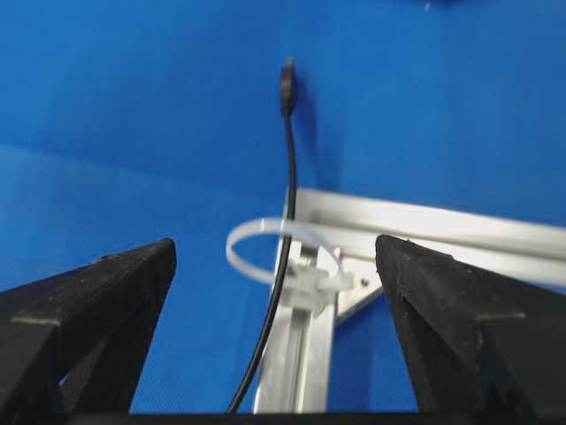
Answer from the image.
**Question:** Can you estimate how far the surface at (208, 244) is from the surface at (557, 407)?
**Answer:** 8.8in

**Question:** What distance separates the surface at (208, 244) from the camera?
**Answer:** 11.3in

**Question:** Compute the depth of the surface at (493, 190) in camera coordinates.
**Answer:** 12.5in

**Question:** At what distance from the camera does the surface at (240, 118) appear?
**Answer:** 13.1in

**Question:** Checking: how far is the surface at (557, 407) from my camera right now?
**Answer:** 3.0in

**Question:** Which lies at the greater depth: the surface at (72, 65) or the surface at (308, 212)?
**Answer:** The surface at (72, 65)

